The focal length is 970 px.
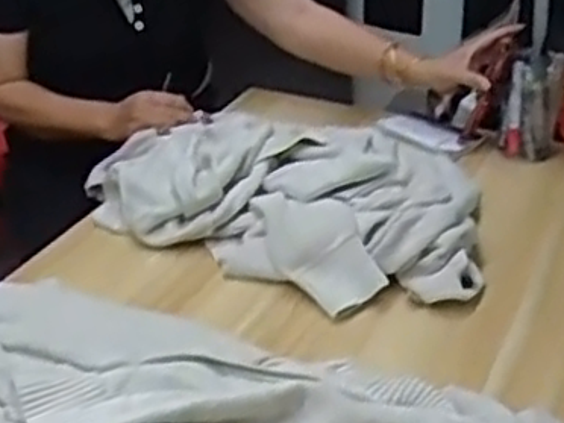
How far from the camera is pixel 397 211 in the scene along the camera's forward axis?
114.4 cm

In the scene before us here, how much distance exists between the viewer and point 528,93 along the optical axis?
1.382 metres

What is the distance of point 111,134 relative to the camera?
150.0cm

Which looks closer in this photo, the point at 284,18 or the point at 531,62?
the point at 531,62

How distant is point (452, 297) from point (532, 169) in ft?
1.188

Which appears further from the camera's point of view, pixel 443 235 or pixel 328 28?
pixel 328 28

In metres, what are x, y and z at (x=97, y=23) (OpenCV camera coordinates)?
(-0.283, -0.289, 1.504)

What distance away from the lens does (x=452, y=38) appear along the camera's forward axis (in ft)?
8.319

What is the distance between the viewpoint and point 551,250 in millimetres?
1233

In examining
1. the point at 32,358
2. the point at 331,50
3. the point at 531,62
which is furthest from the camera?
the point at 331,50

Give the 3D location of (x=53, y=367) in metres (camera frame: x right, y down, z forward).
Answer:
(-0.232, 0.159, 0.995)

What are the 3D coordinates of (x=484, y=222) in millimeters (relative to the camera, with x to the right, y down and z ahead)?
(264, 14, 1266)

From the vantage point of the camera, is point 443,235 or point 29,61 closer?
point 443,235

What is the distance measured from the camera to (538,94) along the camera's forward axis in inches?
54.16

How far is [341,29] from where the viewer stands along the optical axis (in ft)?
5.013

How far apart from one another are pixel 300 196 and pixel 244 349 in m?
0.277

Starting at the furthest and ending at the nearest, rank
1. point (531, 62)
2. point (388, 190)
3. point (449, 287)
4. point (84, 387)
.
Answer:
point (531, 62), point (388, 190), point (449, 287), point (84, 387)

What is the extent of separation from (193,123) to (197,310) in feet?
1.145

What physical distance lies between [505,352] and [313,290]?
0.227 metres

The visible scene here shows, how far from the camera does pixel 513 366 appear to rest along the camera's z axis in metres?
1.070

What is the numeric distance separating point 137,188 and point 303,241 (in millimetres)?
261

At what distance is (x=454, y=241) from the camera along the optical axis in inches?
45.38

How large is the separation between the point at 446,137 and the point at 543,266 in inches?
12.17
